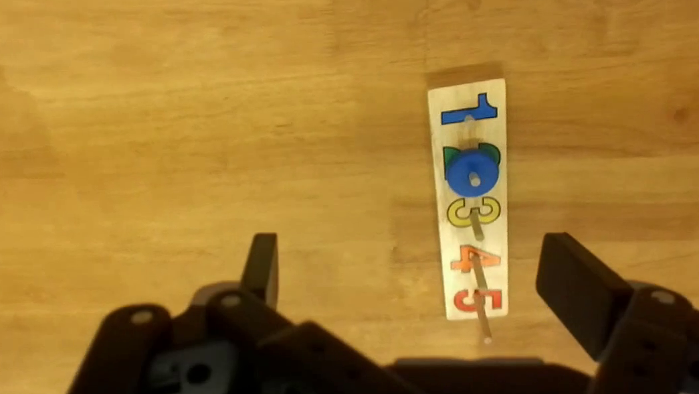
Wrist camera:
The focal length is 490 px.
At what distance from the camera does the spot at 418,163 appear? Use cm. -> 39.2
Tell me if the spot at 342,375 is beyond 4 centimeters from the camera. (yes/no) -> Yes.
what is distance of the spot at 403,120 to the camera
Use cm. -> 37.6
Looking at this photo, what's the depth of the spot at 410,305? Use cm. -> 45.8
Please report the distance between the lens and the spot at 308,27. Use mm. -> 346
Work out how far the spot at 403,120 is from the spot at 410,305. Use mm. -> 179
